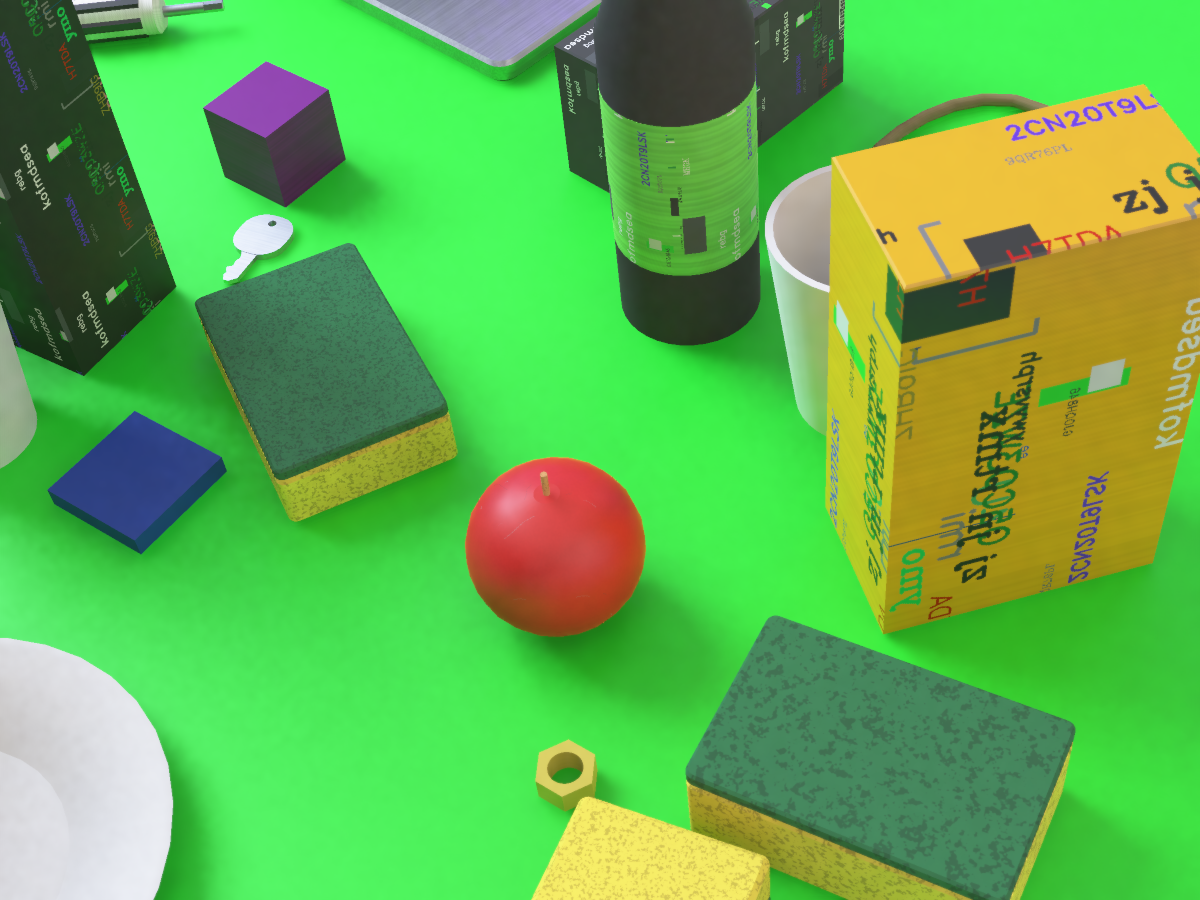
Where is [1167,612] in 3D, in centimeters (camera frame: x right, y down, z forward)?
(20.3, 5.8, 62.6)

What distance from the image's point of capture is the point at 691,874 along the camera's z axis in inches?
21.36

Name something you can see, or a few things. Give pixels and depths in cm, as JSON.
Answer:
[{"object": "sponge", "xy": [326, 381], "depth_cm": 69.3}, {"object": "nut", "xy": [562, 760], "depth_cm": 60.1}]

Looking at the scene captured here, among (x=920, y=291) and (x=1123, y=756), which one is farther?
(x=1123, y=756)

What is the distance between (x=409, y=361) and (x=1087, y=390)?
270mm

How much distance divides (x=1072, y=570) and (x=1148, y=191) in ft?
0.536

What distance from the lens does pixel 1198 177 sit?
521 mm

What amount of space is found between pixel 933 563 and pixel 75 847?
0.308 metres

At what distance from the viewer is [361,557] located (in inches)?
26.53

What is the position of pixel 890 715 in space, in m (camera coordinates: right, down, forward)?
(0.093, 0.085, 0.562)

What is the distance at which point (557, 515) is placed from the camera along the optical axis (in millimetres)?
603

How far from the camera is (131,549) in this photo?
27.02 inches

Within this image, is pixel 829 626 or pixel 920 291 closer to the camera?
pixel 920 291

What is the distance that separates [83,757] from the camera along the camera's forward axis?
0.612 m

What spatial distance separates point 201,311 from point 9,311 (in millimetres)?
89

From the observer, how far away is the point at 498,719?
2.035ft

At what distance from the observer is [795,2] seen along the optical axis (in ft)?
2.550

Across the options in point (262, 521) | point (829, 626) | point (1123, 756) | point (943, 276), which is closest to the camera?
point (943, 276)
